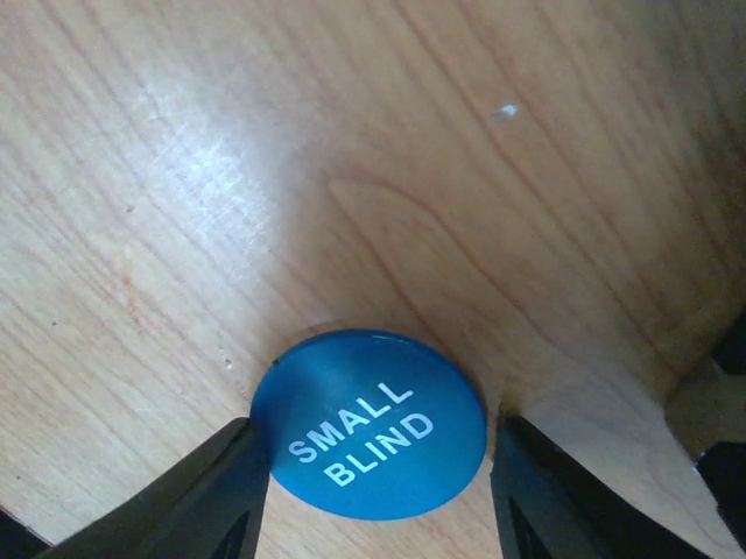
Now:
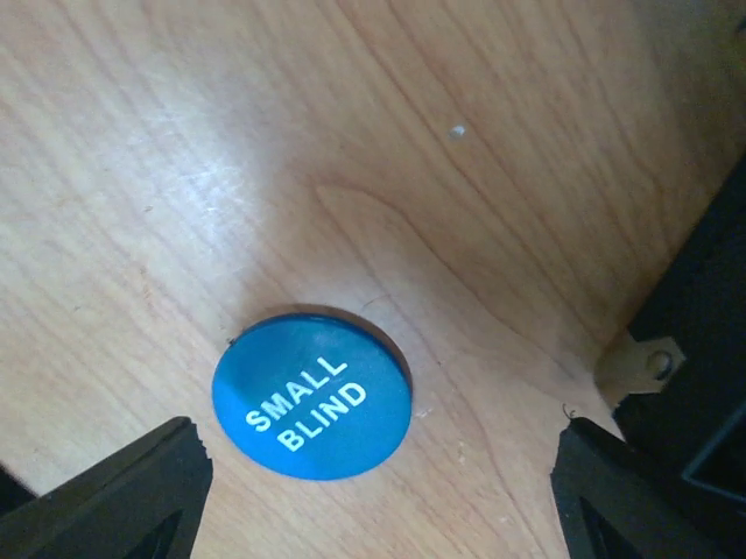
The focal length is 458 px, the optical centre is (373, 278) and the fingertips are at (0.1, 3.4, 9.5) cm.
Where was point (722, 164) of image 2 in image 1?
out of view
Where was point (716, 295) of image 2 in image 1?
out of view
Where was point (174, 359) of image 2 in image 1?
[166, 382]
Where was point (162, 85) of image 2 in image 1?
[141, 57]
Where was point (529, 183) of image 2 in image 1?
[595, 176]
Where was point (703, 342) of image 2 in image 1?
out of view
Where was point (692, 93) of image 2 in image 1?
out of view
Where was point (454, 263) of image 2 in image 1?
[497, 275]
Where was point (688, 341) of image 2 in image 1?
out of view
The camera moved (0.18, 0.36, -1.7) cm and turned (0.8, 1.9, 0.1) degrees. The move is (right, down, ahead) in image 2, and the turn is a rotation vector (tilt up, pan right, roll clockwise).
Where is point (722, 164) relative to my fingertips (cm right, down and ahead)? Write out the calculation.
Same point in image 1: out of view, so can't triangulate
Depth ≈ 8.7 cm
Right of the camera = (x - centre x) · depth / focal length = (722 - 373) · 8.7 / 458 = 6.6 cm
Down from the camera = (y - centre y) · depth / focal length = (164 - 278) · 8.7 / 458 = -2.2 cm
From the fingertips = (right, down, depth) - fingertips = (6.6, -2.2, 8.7) - (0.1, 3.4, 9.5) = (6.5, -5.6, -0.8) cm
If I closed now, would that point be between the fingertips? no
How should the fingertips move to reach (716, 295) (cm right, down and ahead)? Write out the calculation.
Same point in image 1: out of view, so can't triangulate
Depth ≈ 8.1 cm
Right of the camera = (x - centre x) · depth / focal length = (716 - 373) · 8.1 / 458 = 6.1 cm
Down from the camera = (y - centre y) · depth / focal length = (295 - 278) · 8.1 / 458 = 0.3 cm
From the fingertips = (right, down, depth) - fingertips = (6.1, 0.3, 8.1) - (0.1, 3.4, 9.5) = (6.0, -3.1, -1.4) cm
If I closed now, would that point be between the fingertips? no
